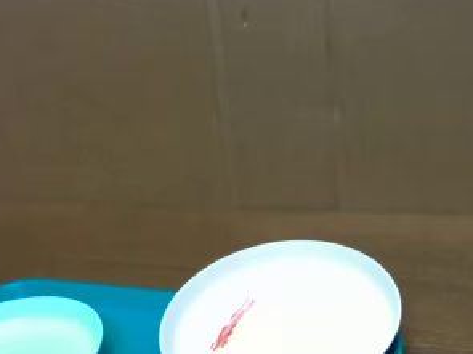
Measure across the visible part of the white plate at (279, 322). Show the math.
Real size ≈ 18.2 cm
Opposite edges: (161, 325), (398, 325)
Size in pixels = 398 − 161 = 237 px
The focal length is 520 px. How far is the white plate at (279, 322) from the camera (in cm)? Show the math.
Depth = focal length × real size / size in pixels = 520 × 18.2 / 237 = 39.9 cm
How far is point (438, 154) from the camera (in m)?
0.59
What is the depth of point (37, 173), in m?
0.80
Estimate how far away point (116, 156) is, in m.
0.74
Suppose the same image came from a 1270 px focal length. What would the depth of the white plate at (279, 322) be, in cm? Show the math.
Depth = focal length × real size / size in pixels = 1270 × 18.2 / 237 = 97.5 cm
